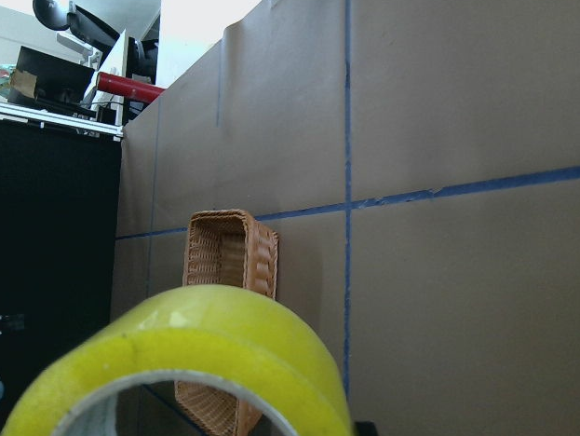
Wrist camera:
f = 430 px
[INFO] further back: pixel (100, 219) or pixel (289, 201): Pixel (100, 219).
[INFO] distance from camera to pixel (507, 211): 37cm.
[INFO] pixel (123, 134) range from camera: 157cm.
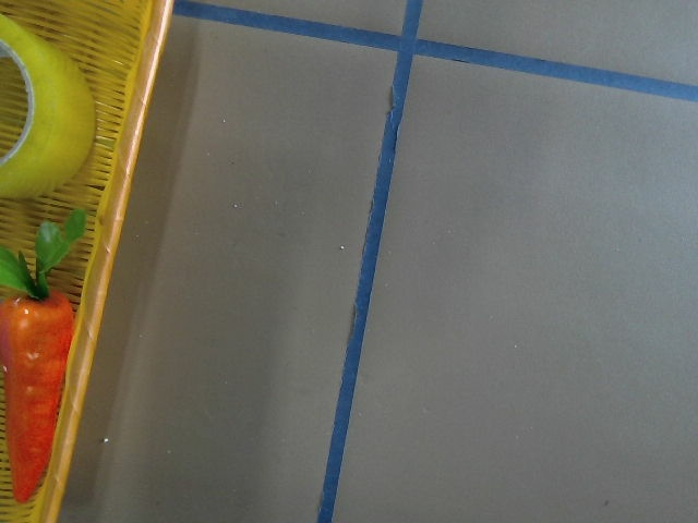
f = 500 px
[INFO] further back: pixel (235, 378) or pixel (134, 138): Pixel (235, 378).
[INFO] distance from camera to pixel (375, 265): 34cm.
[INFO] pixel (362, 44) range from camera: 33cm.
